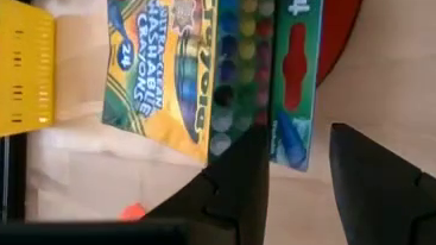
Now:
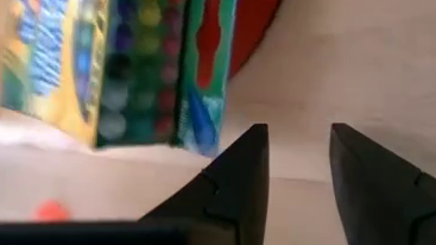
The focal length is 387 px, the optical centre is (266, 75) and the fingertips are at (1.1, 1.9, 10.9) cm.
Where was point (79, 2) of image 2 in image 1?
[178, 38]
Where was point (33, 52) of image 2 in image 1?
[136, 79]
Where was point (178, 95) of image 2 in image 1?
[269, 116]
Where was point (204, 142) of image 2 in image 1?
[295, 157]
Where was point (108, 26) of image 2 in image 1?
[215, 63]
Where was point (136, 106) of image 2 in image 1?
[238, 128]
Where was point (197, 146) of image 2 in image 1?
[288, 161]
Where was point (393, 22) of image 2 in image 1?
out of view
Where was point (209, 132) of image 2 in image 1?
[299, 149]
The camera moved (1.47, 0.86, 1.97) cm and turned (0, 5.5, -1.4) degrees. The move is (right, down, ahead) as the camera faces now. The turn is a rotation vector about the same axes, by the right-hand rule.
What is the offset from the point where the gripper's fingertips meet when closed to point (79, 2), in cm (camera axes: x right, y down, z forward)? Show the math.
Same point in image 1: (178, 38)
Lens distortion: small
With the camera's turn undone = (178, 38) rotated by (0, -5.5, 1.4) degrees = (139, 34)
Shift in x = 139 - 79 = 60 px
Pixels from centre = 139 - 266 = -127 px
Depth = (focal length * move right - pixels from centre * move ahead) / shift = (387 * 1.47 - (-127) * 1.97) / 60 = (568.89 - (-250.19)) / 60 = 819.08 / 60 = 13.7 cm
Right of the camera = (x - centre x) * depth / focal length = (79 - 266) * 13.7 / 387 = -6.6 cm
Down from the camera = (y - centre y) * depth / focal length = (2 - 75) * 13.7 / 387 = -2.6 cm
From the fingertips = (right, down, depth) - fingertips = (-6.6, -2.6, 13.7) - (1.1, 1.9, 10.9) = (-7.7, -4.5, 2.8) cm
Would the fingertips close on that exact spot? no
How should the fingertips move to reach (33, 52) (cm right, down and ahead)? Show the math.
Same point in image 1: (136, 79)
Lens distortion: small
With the camera's turn undone = (136, 79) rotated by (0, -5.5, 1.4) degrees = (93, 75)
Shift in x = 93 - 33 = 60 px
Pixels from centre = 93 - 266 = -173 px
Depth = (focal length * move right - pixels from centre * move ahead) / shift = (387 * 1.47 - (-173) * 1.97) / 60 = (568.89 - (-340.81)) / 60 = 909.7 / 60 = 15.2 cm
Right of the camera = (x - centre x) * depth / focal length = (33 - 266) * 15.2 / 387 = -9.2 cm
Down from the camera = (y - centre y) * depth / focal length = (52 - 75) * 15.2 / 387 = -0.9 cm
From the fingertips = (right, down, depth) - fingertips = (-9.2, -0.9, 15.2) - (1.1, 1.9, 10.9) = (-10.3, -2.8, 4.3) cm
Would the fingertips close on that exact spot? no
